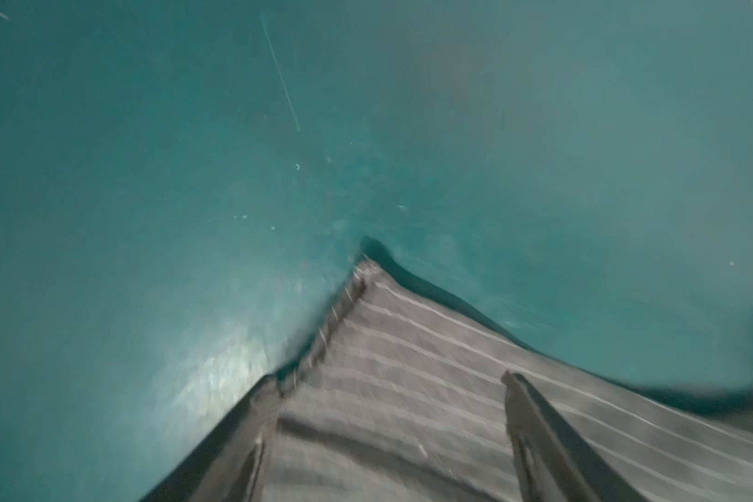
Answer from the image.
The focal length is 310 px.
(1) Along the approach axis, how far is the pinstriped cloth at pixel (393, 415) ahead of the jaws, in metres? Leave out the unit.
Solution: 0.051
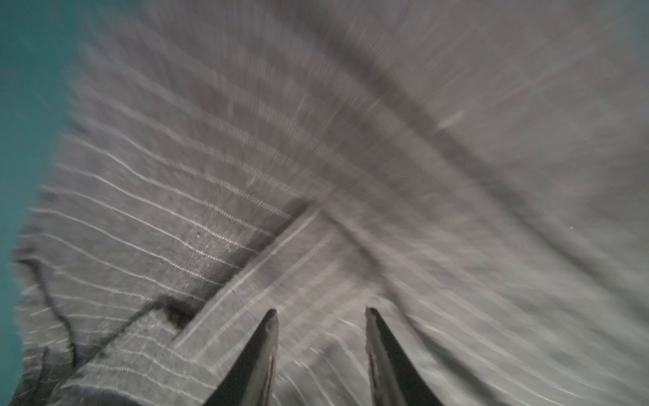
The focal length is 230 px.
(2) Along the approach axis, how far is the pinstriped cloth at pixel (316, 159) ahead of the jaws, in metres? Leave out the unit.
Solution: 0.036
